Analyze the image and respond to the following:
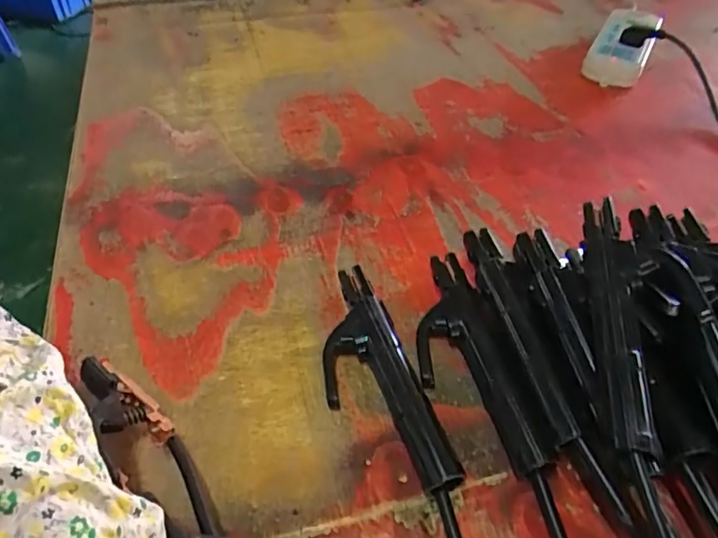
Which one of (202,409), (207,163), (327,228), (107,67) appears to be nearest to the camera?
(202,409)

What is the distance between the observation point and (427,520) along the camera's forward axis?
0.344 metres

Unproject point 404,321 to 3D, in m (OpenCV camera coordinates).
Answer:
(0.039, 0.045, 0.445)

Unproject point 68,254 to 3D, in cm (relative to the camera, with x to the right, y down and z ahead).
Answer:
(-27.4, -1.3, 48.4)

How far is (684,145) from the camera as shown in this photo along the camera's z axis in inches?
25.01

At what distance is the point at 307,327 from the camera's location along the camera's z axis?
0.438 m

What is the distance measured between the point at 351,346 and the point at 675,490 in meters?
0.238

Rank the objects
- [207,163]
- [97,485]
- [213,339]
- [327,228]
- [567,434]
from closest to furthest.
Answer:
[97,485] → [567,434] → [213,339] → [327,228] → [207,163]

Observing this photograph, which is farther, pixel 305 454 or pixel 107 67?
pixel 107 67

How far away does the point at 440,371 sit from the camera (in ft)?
1.362

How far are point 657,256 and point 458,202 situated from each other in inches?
8.72

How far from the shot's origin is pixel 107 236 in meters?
0.503

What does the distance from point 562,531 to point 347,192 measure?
36.3cm

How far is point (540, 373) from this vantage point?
371 mm

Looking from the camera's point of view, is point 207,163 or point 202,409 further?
point 207,163

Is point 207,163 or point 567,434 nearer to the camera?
point 567,434

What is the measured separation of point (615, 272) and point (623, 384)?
8.2cm

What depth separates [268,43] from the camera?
2.734ft

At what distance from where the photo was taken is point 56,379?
0.278 m

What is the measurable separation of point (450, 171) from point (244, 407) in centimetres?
34.4

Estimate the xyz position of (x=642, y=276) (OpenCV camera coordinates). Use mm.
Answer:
(196, 5, 366)

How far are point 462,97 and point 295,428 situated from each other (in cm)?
50.0

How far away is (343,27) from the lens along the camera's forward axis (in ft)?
2.686
